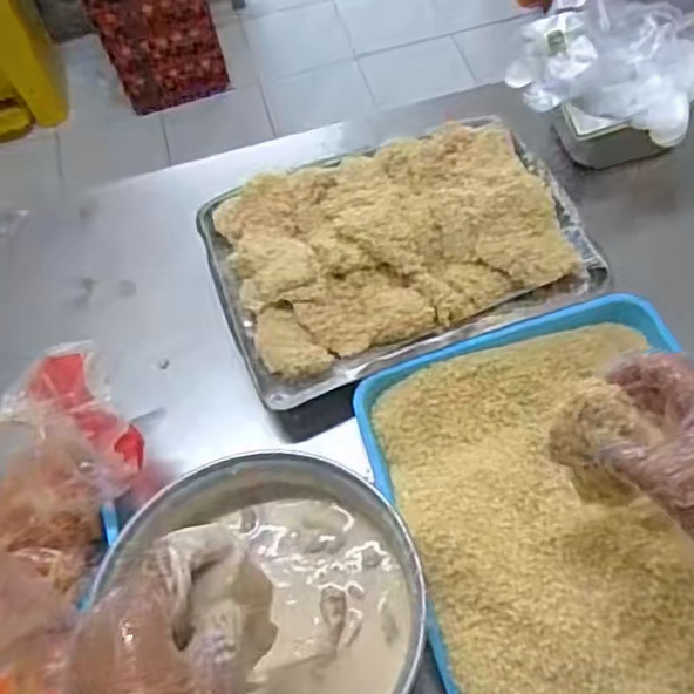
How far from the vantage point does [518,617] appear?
55.4 centimetres

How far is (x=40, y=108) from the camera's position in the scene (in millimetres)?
2032

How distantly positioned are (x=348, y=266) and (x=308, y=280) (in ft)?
0.163

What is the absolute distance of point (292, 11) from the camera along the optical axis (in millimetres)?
2226

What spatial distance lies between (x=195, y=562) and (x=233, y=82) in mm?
1967

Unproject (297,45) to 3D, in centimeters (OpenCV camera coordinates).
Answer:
(-14.4, -89.1, 217.2)

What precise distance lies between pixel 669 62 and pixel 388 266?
0.359 metres

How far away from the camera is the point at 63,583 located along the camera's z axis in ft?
2.164

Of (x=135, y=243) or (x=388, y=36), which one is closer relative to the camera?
(x=135, y=243)

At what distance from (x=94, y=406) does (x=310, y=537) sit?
0.710 feet

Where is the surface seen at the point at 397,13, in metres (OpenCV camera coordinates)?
(0.157, -1.007, 2.205)

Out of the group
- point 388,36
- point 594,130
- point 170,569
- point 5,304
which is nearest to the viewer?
point 170,569

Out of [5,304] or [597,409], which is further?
[5,304]

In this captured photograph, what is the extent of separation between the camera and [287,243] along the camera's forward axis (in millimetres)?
748

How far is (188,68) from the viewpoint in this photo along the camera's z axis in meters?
2.019

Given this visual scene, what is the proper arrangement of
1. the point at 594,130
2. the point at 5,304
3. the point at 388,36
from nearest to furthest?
the point at 594,130 → the point at 5,304 → the point at 388,36

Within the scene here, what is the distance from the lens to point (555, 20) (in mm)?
776

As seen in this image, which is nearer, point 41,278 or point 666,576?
point 666,576

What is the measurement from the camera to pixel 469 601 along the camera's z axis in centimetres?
56.9

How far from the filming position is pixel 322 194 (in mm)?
779

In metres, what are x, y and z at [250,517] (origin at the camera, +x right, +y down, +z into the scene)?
(-0.077, 0.138, 0.594)

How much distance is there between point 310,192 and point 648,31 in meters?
0.408

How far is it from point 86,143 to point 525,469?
184.1cm
